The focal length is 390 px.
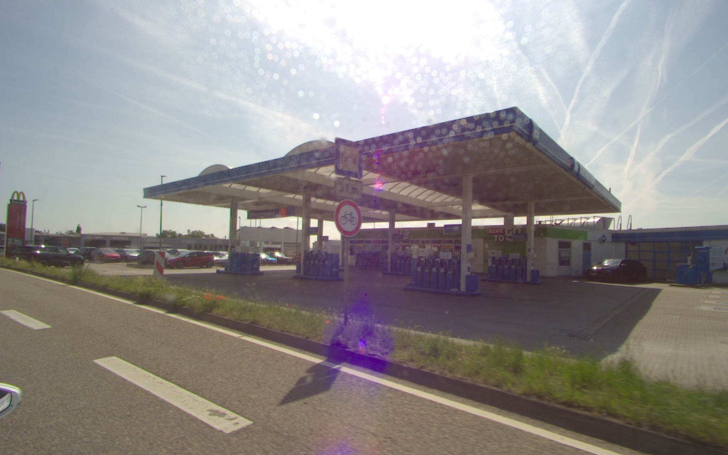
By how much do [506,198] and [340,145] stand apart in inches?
737

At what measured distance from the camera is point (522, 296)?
649 inches

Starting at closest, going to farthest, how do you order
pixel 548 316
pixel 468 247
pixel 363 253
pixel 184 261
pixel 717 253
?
pixel 548 316 → pixel 468 247 → pixel 717 253 → pixel 184 261 → pixel 363 253

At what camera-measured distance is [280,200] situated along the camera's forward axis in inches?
1112

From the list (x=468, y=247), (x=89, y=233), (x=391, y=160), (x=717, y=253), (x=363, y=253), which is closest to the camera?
(x=391, y=160)

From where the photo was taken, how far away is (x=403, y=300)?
14141 millimetres

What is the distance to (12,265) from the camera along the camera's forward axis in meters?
22.8

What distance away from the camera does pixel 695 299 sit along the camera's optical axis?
55.1ft

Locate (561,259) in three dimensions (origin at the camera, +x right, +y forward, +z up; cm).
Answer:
(1510, 2967, -240)

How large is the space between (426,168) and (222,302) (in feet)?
34.6

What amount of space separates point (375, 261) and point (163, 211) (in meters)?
20.5

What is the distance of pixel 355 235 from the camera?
652cm

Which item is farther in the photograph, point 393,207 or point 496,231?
point 496,231

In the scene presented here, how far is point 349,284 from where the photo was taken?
1979 cm

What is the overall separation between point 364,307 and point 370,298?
2284 millimetres

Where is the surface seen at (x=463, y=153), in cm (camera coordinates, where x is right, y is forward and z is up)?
(352, 1390, 251)

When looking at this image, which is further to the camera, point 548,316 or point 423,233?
point 423,233

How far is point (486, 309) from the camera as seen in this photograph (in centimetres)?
1256

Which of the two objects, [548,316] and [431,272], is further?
[431,272]

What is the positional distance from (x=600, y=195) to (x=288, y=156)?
1644cm

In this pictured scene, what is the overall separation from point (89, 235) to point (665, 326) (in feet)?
292

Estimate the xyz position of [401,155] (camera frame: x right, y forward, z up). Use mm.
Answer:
(1360, 14291, 2541)

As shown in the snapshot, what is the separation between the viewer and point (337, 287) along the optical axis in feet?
58.8
